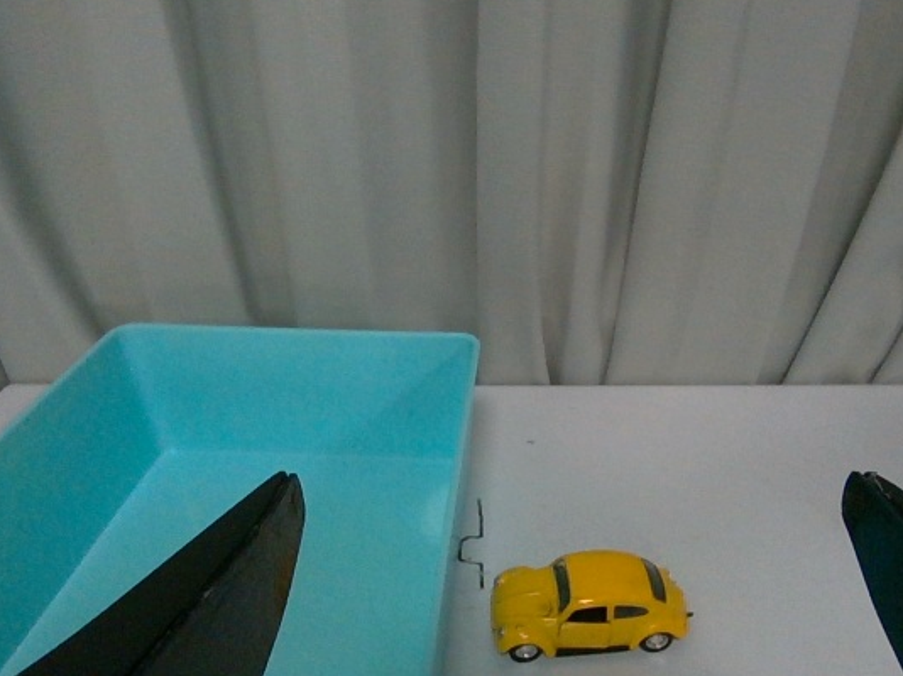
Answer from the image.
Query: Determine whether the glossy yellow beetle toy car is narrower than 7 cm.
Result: yes
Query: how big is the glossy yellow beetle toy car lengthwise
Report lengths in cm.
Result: 10.3 cm
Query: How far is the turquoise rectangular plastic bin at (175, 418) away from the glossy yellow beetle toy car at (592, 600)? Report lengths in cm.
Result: 31.8 cm
